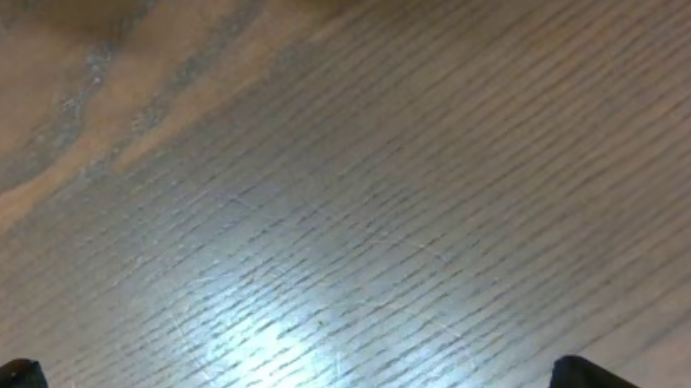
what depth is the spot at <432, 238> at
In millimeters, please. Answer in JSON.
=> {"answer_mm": 189}
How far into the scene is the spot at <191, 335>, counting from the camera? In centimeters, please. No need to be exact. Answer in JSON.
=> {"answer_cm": 19}
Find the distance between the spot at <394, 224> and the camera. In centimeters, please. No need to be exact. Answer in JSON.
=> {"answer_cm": 19}
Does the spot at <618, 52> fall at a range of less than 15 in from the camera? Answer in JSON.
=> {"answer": true}
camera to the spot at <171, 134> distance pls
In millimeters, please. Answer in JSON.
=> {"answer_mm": 171}
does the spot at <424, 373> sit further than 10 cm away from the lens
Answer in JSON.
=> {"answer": true}
